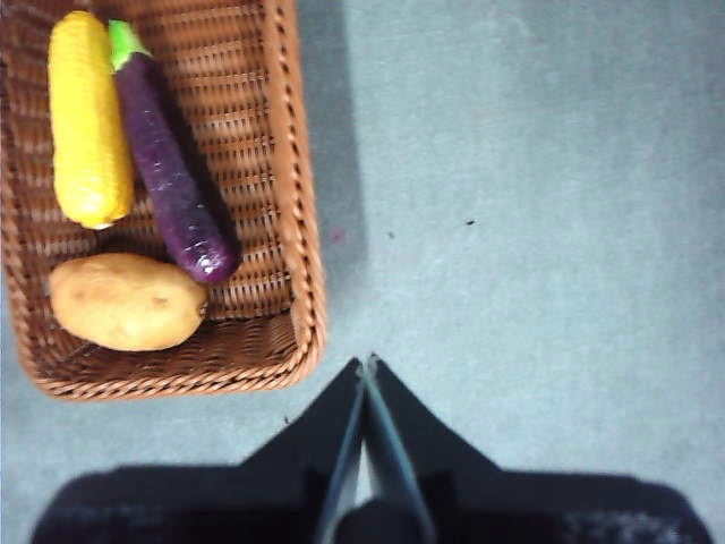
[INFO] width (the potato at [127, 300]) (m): 0.060
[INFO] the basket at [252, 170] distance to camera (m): 0.343
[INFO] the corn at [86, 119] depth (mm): 299
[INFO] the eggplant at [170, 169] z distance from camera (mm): 301
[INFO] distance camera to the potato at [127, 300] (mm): 298
